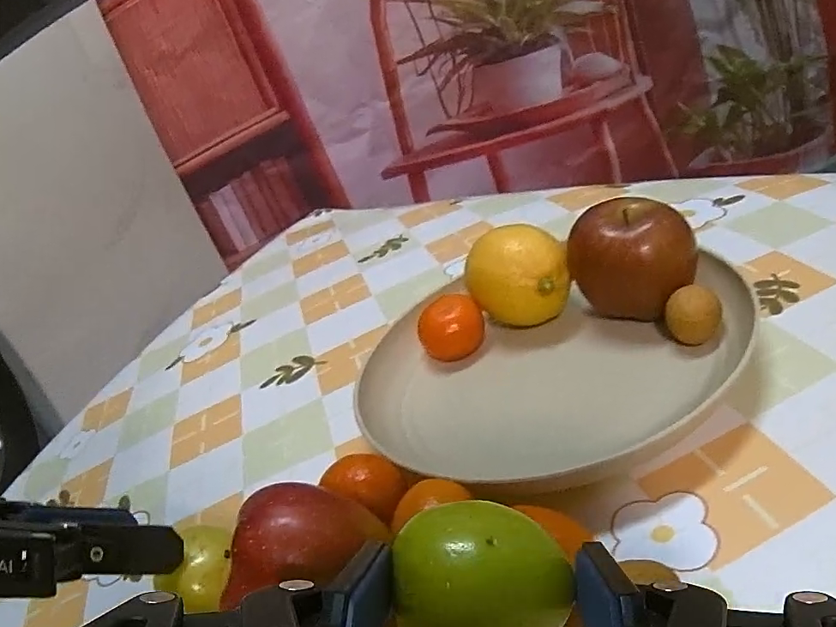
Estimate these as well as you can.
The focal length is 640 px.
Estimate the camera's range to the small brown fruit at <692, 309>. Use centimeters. Depth: 28.0 cm.
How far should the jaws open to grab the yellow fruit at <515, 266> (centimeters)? Probably around 5.5 cm.
